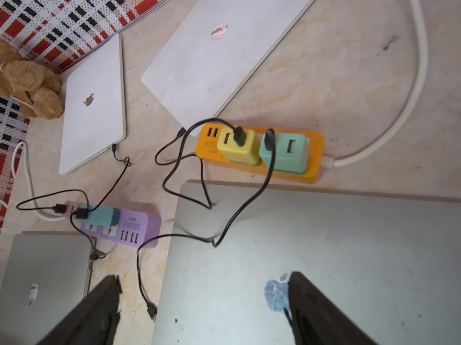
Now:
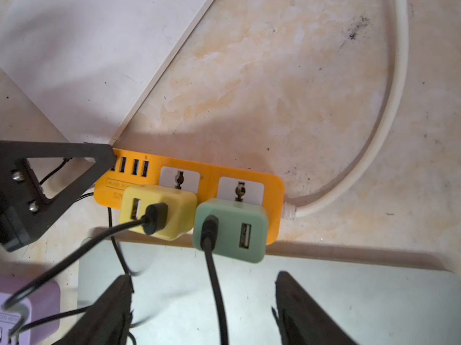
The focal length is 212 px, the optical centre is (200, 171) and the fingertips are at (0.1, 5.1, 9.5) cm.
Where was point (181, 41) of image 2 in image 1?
[259, 62]
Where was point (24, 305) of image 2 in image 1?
[143, 217]
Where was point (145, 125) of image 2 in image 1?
[230, 115]
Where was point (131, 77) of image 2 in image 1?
[224, 84]
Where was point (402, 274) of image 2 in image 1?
[425, 205]
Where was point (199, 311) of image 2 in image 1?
[258, 229]
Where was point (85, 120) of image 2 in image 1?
[193, 113]
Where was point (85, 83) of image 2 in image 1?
[196, 91]
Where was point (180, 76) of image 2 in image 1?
[256, 84]
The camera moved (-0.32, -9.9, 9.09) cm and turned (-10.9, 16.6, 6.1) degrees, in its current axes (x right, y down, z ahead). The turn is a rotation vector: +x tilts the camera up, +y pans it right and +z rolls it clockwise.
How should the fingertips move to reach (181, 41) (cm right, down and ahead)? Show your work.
Match in image 1: (259, 62)
Lens distortion: small, but non-square pixels can throw off triangulation
Depth by eye ~ 20.4 cm
Right of the camera ~ -1.9 cm
Down from the camera ~ -11.7 cm
Offset = (right, down, depth) - fingertips = (-1.9, -11.7, 20.4) - (0.1, 5.1, 9.5) = (-2.0, -16.8, 10.9) cm
Would closing now pinch that exact spot? no
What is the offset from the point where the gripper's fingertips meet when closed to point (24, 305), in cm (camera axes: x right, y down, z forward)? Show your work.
Match in image 1: (143, 217)
Lens distortion: small
With the camera's turn undone = (143, 217) rotated by (10.9, -16.6, -6.1) degrees = (76, 189)
Disparity in y = 189 - 305 = -116 px
Pixels from centre = 189 - 171 = 18 px
Depth = (focal length * move down - pixels from centre * move ahead) / disparity = (212 * (-9.9) - 18 * 9.09) / (-116) = (-2098.8 - 163.62) / (-116) = -2262.42 / (-116) = 19.5 cm
Right of the camera ~ -16.3 cm
Down from the camera ~ 11.5 cm
Offset = (right, down, depth) - fingertips = (-16.3, 11.5, 19.5) - (0.1, 5.1, 9.5) = (-16.4, 6.4, 10.0) cm
Would closing now pinch that exact spot? no
